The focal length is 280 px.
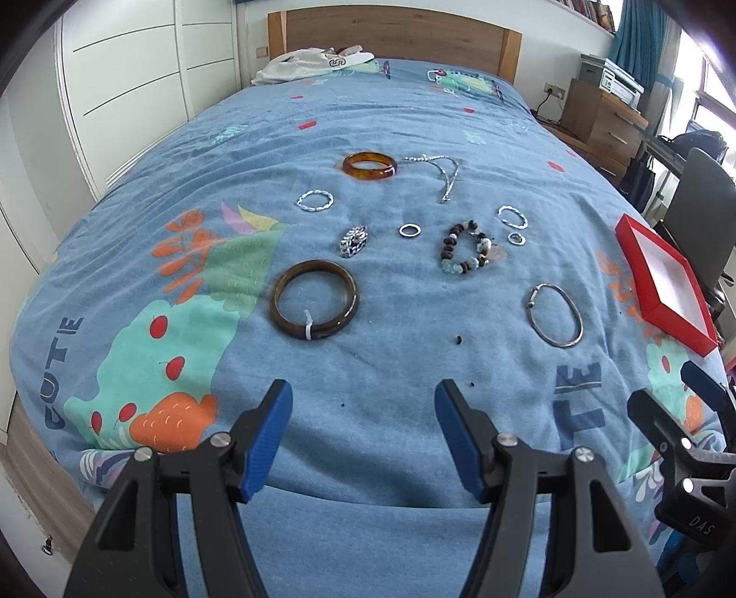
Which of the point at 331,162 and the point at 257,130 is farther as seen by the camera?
the point at 257,130

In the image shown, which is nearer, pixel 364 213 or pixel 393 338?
pixel 393 338

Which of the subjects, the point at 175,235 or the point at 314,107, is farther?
the point at 314,107

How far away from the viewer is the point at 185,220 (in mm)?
290

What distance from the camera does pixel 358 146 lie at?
1.296ft

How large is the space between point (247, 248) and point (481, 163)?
14.93 inches

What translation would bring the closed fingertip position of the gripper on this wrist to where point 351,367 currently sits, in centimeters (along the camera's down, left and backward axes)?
(0.6, 0.9, -6.6)

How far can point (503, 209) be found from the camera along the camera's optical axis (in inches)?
12.21

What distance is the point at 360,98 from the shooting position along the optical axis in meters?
0.663

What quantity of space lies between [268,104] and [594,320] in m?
0.908

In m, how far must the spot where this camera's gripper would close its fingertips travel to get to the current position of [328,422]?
0.057

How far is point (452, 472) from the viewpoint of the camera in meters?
0.151

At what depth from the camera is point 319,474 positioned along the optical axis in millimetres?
150

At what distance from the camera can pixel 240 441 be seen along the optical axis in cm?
7.2

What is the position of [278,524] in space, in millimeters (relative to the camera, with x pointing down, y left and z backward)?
(126, 51, -126)

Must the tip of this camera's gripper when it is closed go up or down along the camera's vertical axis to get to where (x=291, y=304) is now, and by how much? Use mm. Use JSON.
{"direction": "up", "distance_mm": 39}

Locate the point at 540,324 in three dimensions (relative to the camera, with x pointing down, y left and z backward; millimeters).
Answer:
(13, -159, -219)

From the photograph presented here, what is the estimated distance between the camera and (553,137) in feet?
2.330

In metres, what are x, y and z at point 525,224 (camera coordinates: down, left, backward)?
(-0.105, -0.198, -0.296)

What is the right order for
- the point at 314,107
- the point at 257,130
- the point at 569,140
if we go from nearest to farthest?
the point at 257,130 → the point at 314,107 → the point at 569,140

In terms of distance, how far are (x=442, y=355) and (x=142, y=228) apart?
403 millimetres

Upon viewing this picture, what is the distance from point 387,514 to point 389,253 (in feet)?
0.708

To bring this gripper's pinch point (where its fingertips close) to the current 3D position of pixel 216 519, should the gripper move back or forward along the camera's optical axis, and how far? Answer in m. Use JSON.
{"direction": "back", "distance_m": 0.087}

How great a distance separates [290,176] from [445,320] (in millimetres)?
266

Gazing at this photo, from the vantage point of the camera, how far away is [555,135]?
3.796 feet

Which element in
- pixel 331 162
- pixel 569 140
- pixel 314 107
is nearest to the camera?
pixel 331 162

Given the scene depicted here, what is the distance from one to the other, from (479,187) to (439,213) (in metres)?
0.098
